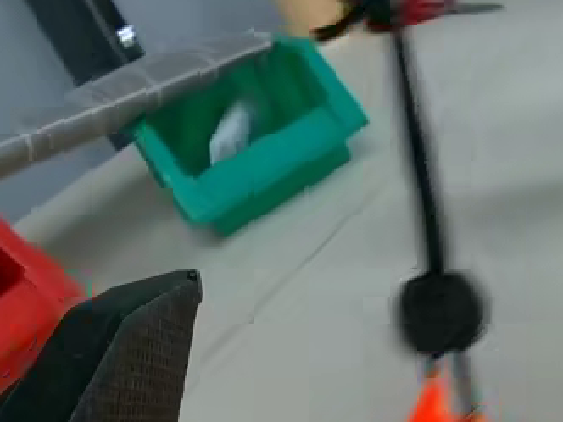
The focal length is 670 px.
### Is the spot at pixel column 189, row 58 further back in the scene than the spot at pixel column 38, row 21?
No

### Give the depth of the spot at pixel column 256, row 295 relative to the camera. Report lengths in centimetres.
32.9 centimetres

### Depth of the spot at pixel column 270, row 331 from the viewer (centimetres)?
29.7 centimetres

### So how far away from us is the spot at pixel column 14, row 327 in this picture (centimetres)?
34.5 centimetres

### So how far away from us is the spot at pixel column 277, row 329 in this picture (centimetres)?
29.6 centimetres

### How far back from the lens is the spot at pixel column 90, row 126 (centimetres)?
38.8 centimetres

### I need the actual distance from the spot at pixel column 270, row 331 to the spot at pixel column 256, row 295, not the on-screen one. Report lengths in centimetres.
3.5 centimetres

